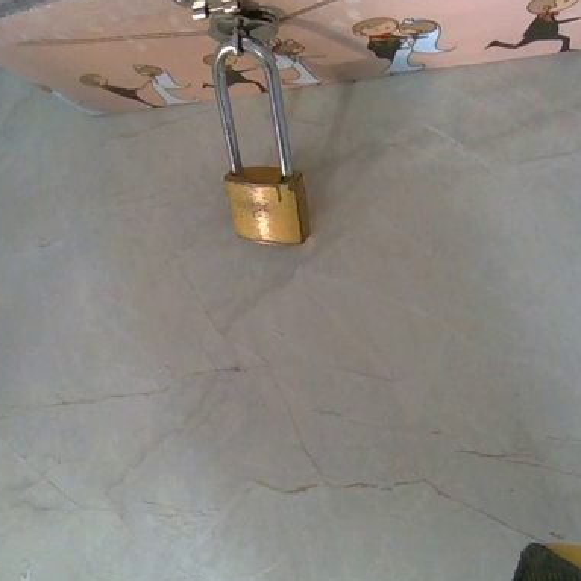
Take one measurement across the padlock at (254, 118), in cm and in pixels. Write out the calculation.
Real size ≈ 7.0 cm
Edges: (243, 37), (273, 243)
Size in the image = √((273 - 243)² + (243 - 37)²) = 208 px
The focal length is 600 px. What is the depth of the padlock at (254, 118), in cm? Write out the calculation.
Distance from the camera = focal length · real size / size in the image = 600 · 7.0 / 208 = 20.2 cm
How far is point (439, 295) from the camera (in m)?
0.206
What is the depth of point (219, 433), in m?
0.248
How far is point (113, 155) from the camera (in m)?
0.280
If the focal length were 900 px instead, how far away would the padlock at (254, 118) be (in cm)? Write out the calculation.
Distance from the camera = focal length · real size / size in the image = 900 · 7.0 / 208 = 30.3 cm
